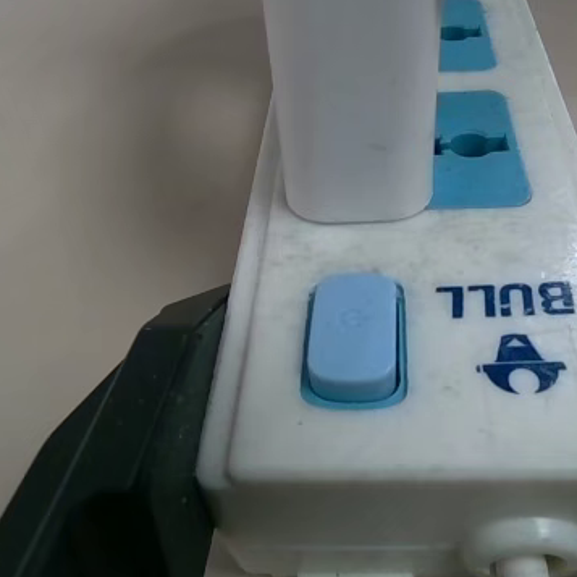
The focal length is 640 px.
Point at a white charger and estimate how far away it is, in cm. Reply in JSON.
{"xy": [353, 49], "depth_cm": 7.9}
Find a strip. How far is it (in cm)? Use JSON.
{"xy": [443, 401], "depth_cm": 7.6}
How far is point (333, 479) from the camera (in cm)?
7.0
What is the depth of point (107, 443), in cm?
6.4
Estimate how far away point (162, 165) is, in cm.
15.7
